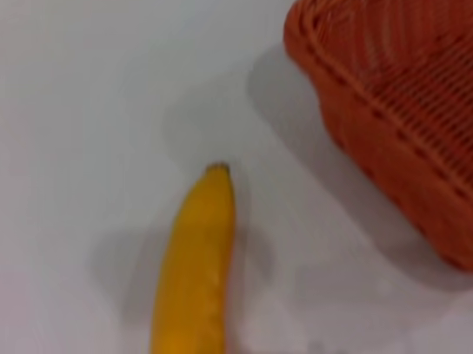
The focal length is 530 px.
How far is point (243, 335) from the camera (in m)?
0.29
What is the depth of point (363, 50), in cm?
33.6
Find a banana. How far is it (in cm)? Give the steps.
Location: (196, 259)
Edges: (163, 257), (231, 262)
Size in the image = √((231 - 163)² + (262 - 257)²) = 68 px
Actual size ≈ 3.7 cm
Distance from the camera = focal length · actual size / size in the image = 530 · 3.7 / 68 = 28.8 cm
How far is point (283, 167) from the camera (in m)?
0.34
